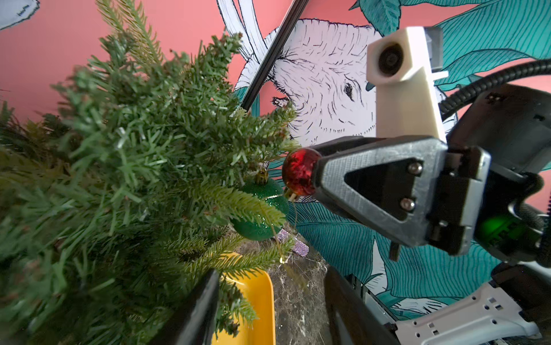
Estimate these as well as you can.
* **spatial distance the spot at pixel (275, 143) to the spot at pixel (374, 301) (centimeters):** 80.5
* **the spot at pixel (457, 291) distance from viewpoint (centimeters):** 58.4
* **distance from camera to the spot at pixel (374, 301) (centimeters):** 67.2
